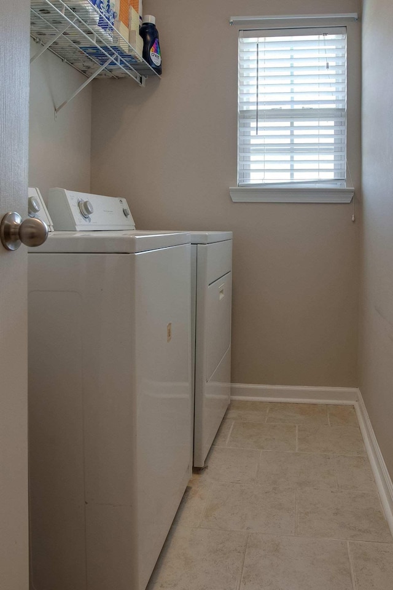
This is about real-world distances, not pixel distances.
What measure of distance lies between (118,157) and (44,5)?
3.52 ft

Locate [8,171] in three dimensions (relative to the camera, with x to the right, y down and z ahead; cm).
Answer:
(-25, -17, 75)

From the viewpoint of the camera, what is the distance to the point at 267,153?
2.87m

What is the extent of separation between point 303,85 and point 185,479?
204 cm

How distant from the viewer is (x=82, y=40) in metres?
2.34

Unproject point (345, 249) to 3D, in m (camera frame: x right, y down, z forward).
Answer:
(0.77, -0.24, 2.84)

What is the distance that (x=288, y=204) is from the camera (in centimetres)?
286

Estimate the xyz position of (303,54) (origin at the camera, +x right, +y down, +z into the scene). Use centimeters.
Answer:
(54, -122, 281)

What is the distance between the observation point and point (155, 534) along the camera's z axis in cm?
141

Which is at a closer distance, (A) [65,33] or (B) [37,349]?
(B) [37,349]

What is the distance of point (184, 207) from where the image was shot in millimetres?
2934

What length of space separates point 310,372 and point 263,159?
1.15 m

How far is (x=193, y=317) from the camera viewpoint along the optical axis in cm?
205

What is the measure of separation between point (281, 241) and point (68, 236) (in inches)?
71.2

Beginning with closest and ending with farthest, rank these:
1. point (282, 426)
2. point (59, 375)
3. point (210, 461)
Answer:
point (59, 375) < point (210, 461) < point (282, 426)

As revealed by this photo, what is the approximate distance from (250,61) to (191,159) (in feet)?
1.90

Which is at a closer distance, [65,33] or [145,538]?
[145,538]

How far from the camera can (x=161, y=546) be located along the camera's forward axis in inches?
58.6

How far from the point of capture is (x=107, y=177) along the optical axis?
2977 millimetres

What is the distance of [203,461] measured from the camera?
209 cm

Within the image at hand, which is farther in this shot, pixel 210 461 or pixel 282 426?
pixel 282 426

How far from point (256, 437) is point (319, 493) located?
1.77ft

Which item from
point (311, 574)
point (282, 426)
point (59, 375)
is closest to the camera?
point (59, 375)
